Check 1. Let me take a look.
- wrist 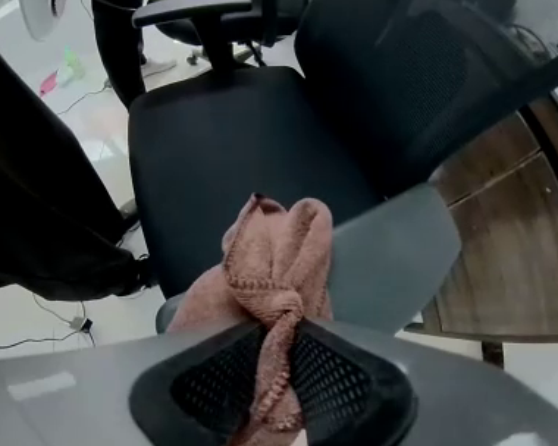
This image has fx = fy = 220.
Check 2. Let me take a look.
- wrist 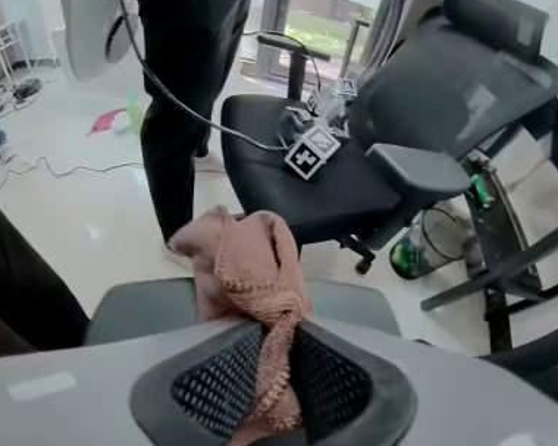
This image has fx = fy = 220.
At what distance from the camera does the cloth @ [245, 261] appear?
119 millimetres.
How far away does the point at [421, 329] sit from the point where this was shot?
771 millimetres.
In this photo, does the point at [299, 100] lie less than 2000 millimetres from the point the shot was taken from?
Yes.
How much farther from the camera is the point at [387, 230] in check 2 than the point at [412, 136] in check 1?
81 millimetres.
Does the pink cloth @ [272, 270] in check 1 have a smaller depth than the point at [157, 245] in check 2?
Yes.
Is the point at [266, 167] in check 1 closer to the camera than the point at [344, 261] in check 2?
Yes.
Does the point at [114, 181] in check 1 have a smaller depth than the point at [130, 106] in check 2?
Yes.
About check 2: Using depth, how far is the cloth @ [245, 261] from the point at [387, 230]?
377 millimetres.
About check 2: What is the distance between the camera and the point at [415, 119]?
533 millimetres.
